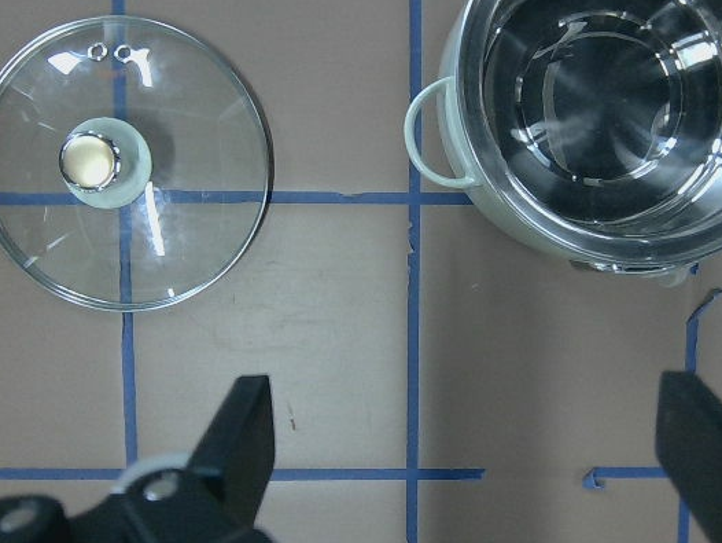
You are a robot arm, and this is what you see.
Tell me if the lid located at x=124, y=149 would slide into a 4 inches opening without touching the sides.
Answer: No.
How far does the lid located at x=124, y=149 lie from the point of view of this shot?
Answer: 47.7 centimetres.
